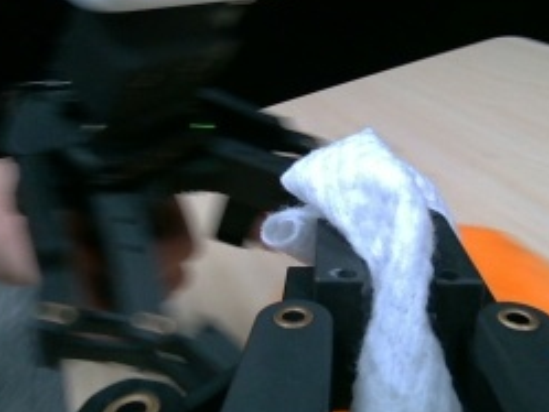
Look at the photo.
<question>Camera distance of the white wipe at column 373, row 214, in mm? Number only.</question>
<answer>85</answer>
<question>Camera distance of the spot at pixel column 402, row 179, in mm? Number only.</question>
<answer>86</answer>
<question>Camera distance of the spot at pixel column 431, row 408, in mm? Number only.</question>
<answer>67</answer>
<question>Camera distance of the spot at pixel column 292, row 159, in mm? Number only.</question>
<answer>182</answer>
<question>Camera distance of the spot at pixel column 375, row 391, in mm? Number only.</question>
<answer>70</answer>
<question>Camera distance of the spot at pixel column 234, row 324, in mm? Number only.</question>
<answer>286</answer>
